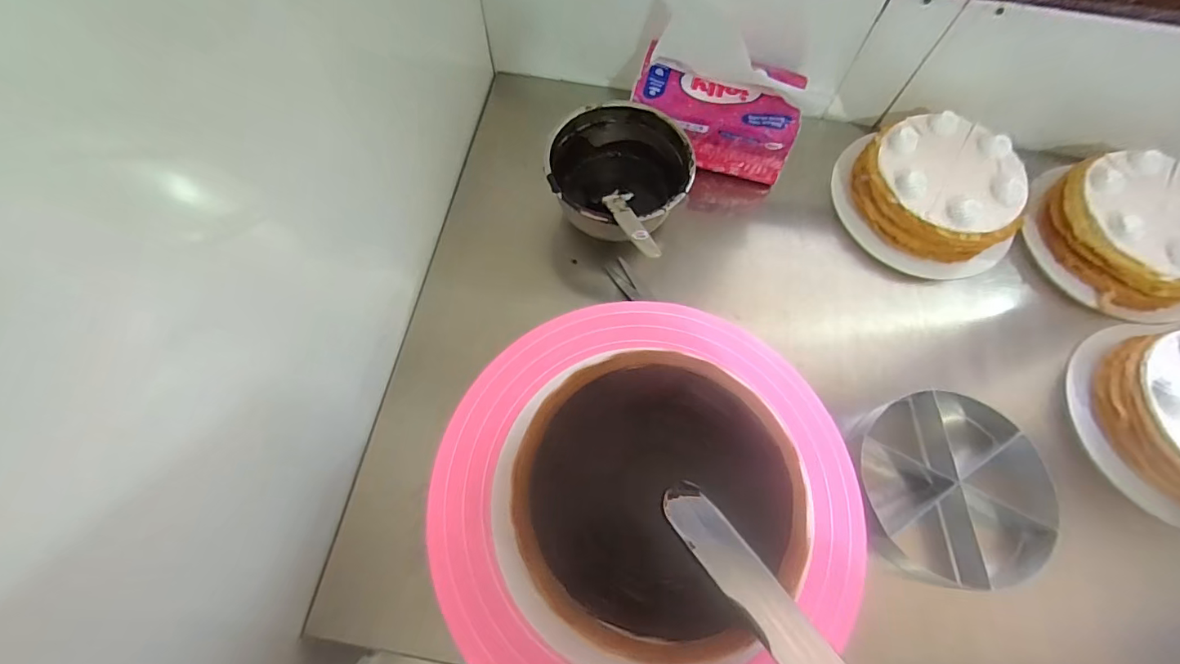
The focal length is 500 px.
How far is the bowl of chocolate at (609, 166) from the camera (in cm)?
56.4
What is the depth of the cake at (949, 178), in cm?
58.1
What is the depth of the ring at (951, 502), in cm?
46.6
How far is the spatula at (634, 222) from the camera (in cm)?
46.9
